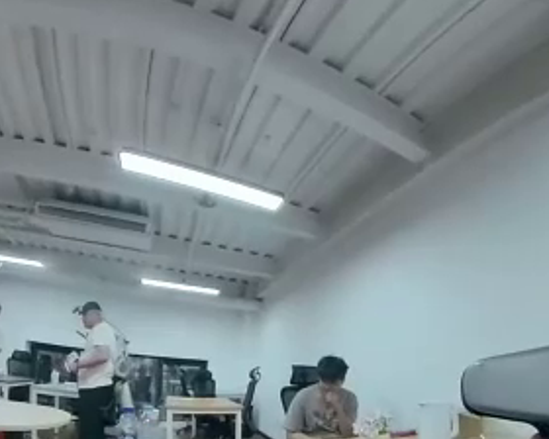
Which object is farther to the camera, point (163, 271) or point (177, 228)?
point (163, 271)

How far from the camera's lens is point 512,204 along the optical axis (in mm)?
1423

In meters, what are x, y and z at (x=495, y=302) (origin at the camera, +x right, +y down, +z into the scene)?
(1.241, 0.425, 1.323)

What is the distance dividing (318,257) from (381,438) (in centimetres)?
282.1

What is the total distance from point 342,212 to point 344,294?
93.4cm

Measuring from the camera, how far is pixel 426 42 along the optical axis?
5.677ft

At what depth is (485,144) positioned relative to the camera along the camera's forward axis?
1777mm

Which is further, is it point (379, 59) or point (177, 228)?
point (177, 228)

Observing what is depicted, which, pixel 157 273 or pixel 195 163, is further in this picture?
pixel 157 273

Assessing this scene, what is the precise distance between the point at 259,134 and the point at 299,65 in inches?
36.01

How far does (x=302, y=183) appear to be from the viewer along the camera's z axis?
334.6cm

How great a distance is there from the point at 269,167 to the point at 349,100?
1323mm

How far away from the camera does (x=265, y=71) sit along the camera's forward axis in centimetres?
185.1

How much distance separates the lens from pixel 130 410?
919 millimetres

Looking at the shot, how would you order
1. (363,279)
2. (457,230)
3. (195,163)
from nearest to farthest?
(457,230)
(363,279)
(195,163)

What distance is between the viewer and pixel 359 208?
9.816ft

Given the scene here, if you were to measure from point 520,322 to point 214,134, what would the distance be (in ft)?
9.109

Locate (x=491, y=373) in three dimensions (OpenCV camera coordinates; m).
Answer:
(0.085, 0.059, 0.085)

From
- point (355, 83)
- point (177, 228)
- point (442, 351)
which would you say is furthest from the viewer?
point (177, 228)

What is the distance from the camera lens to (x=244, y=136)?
111.31 inches

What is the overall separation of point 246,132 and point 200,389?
4166 mm

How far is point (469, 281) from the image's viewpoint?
61.19 inches

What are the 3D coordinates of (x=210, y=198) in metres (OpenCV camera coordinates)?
(-0.538, -0.179, 2.710)
